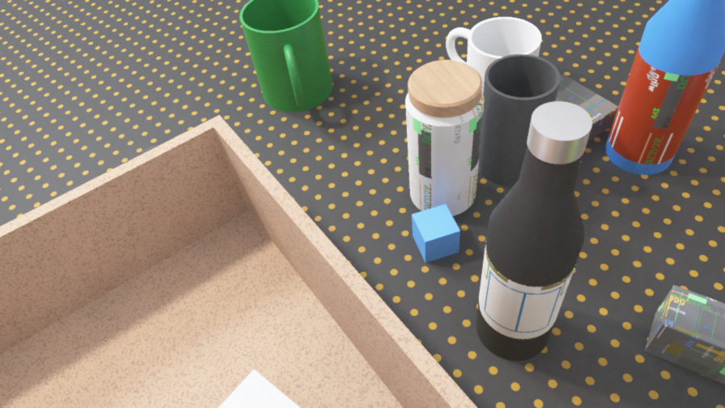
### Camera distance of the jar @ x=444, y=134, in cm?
About 45.0 cm

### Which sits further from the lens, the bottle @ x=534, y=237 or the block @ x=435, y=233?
The block

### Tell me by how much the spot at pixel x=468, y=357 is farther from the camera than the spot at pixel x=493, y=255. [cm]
About 8.8 cm

